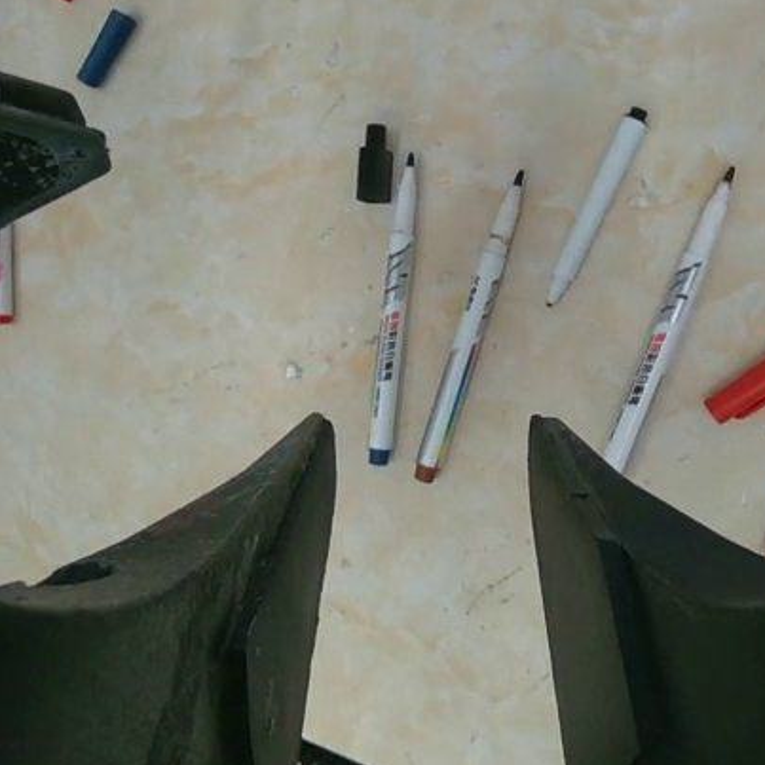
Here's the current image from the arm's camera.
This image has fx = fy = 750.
In a left-right mirrored copy of the photo, which side of the white pen seen at x=467, y=342 is the blue cap seen at x=118, y=29 on, right or left?
right
Rejecting the object shown higher in the frame, which of the white pen seen at x=467, y=342 or the black cap seen at x=374, y=167 would be chosen?
the white pen
If a laser pointer held at the blue cap seen at x=118, y=29 put its dot on the black cap seen at x=374, y=167, in which direction across the image was it shining, left or right?
right
If this photo were turned upside down, which would then appear higher in it: the black cap seen at x=374, y=167 or the white pen seen at x=467, y=342?
the white pen
